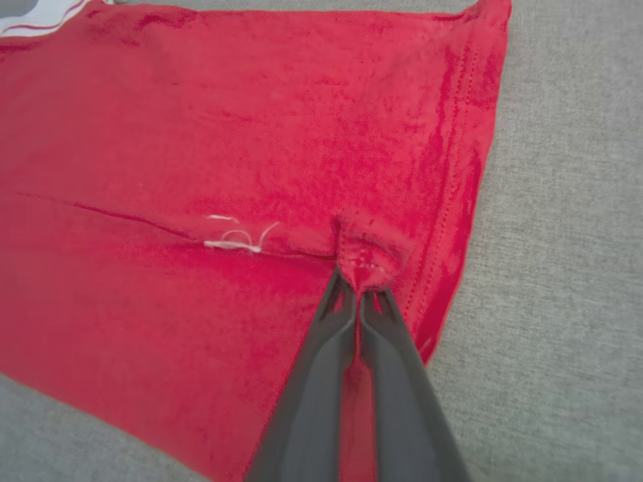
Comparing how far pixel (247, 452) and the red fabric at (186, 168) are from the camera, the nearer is pixel (247, 452).
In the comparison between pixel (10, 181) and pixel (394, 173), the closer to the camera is pixel (394, 173).
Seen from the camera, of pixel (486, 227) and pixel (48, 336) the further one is pixel (48, 336).
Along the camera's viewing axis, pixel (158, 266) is 6 in out.
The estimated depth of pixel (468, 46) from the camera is 6 in.
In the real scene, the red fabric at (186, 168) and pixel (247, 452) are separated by 5 in, point to point.
